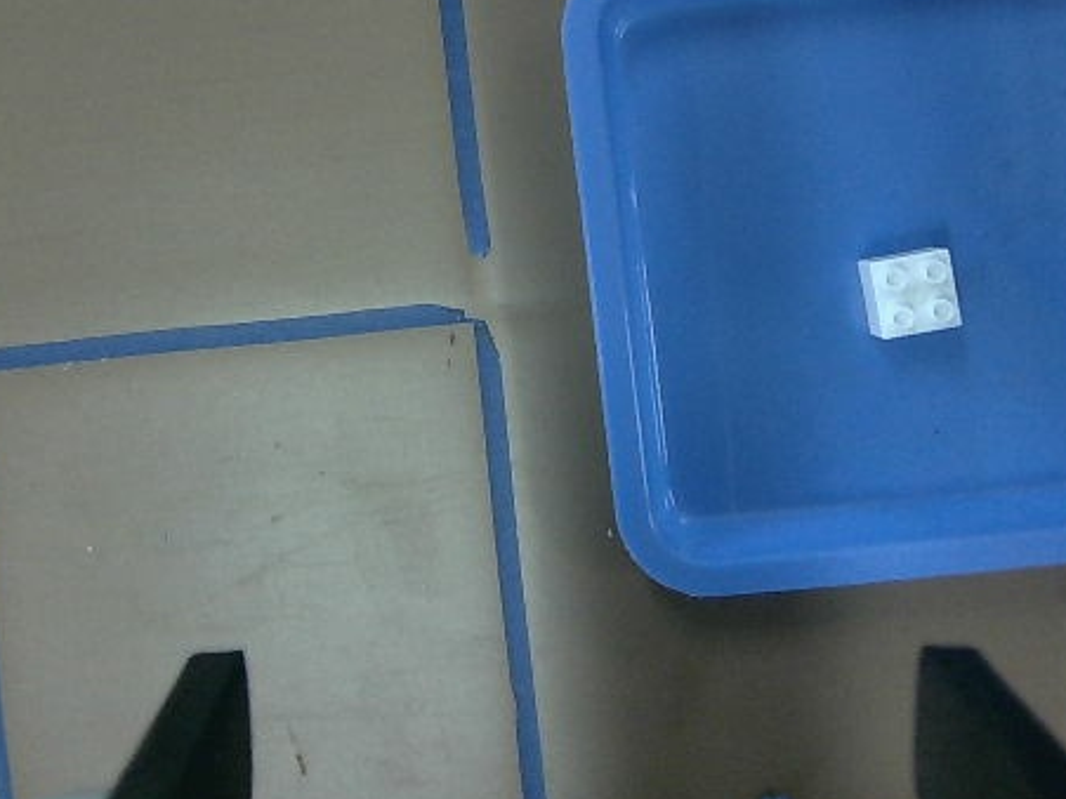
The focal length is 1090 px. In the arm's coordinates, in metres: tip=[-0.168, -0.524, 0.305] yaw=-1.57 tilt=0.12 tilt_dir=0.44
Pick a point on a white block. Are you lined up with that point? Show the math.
White block: pixel (909, 288)
Spot straight below the gripper: (578, 400)
Offset right in the image: about 0.133 m
Offset up in the image: about 0.046 m
Image right, in the arm's axes = (cos(yaw), sin(yaw)) = (cos(-1.57), sin(-1.57)) = (0.001, -1.000)
Image up, in the arm's axes = (-sin(yaw), cos(yaw)) = (1.000, 0.001)
Move = offset right * image right + offset up * image up = 0.133 * (0.001, -1.000) + 0.046 * (1.000, 0.001) = (0.046, -0.133) m
Goal = tip + move = (-0.168, -0.524) + (0.046, -0.133) = (-0.122, -0.657) m
Length of the move = sqrt(0.046^2 + (-0.133)^2) = 0.141 m
Lined up (within 0.02 m)? 0.141 >= 0.02, so no
